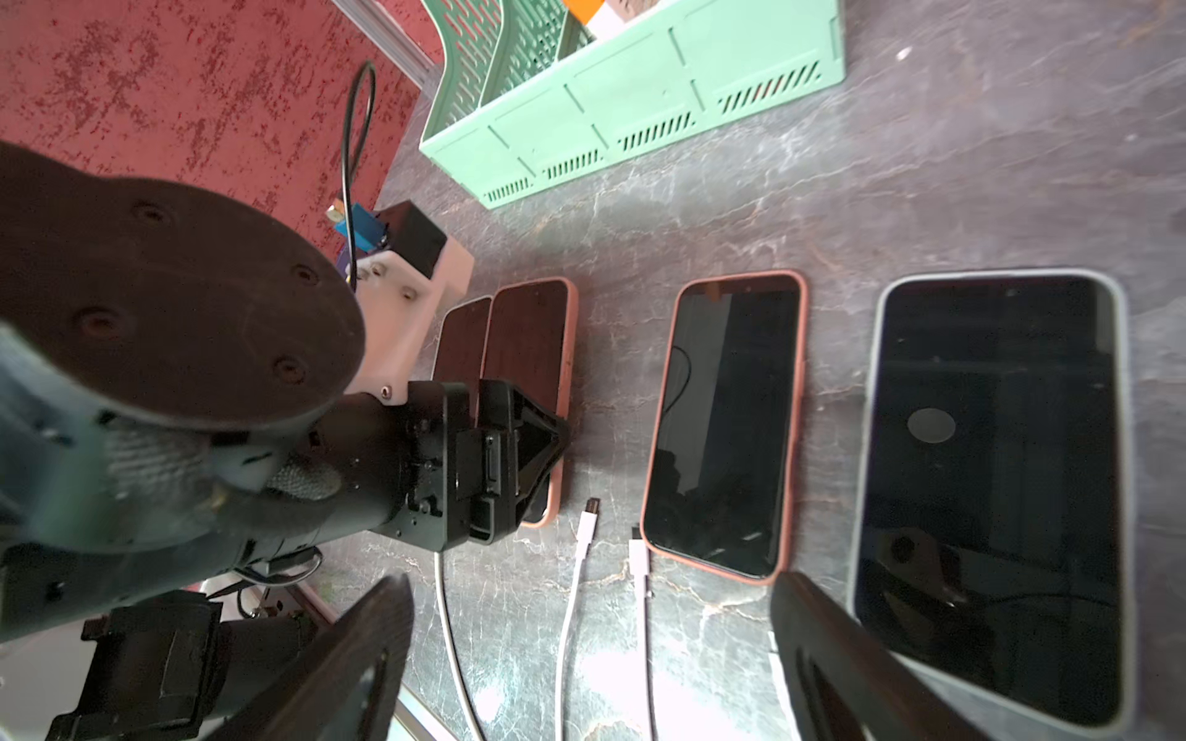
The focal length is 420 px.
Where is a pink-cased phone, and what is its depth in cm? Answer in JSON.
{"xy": [724, 422], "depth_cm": 22.4}
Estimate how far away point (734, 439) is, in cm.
21.8
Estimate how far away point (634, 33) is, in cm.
25.6
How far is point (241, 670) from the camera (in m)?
0.320
